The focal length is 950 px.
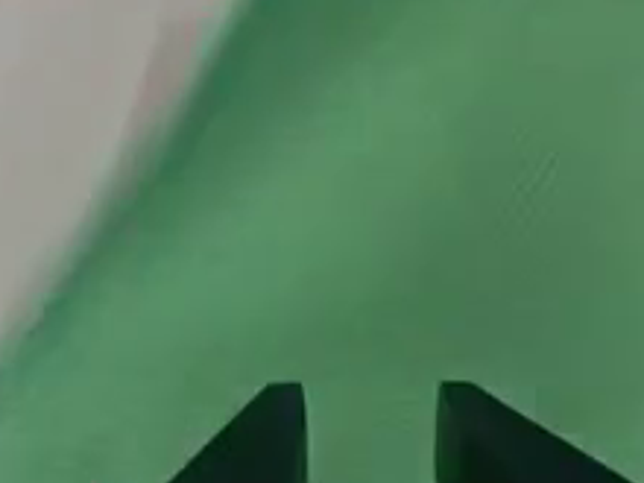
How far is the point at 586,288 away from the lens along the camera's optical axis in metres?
0.167

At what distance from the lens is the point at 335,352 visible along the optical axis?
168mm

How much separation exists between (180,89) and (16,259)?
2.01 inches

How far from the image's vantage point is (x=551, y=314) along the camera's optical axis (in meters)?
0.165

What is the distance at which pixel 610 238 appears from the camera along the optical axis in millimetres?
171

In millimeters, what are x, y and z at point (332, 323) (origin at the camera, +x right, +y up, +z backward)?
(2, -15, -171)

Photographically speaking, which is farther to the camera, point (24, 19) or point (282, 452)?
point (24, 19)

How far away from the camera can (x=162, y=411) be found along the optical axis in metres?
0.168

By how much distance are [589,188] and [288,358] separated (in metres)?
0.063

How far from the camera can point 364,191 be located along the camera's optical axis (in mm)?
182

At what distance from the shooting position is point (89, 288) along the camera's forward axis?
0.607ft

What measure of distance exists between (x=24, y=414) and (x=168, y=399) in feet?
0.098

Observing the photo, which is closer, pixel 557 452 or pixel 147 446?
pixel 557 452

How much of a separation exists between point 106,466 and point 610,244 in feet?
0.320

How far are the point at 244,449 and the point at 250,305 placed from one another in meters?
0.090

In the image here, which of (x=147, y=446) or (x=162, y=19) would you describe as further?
(x=162, y=19)

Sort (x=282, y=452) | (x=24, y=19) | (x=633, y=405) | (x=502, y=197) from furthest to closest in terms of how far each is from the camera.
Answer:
(x=24, y=19)
(x=502, y=197)
(x=633, y=405)
(x=282, y=452)

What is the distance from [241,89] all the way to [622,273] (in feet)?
0.278

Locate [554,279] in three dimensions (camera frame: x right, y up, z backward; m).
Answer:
(0.041, -0.007, -0.168)

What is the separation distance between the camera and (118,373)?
17.4 centimetres

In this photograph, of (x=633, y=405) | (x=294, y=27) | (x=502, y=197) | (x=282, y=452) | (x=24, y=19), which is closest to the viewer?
(x=282, y=452)

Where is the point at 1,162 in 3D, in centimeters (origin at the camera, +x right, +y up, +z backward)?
(-7.1, 1.7, -20.8)

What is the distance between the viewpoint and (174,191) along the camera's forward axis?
0.625ft
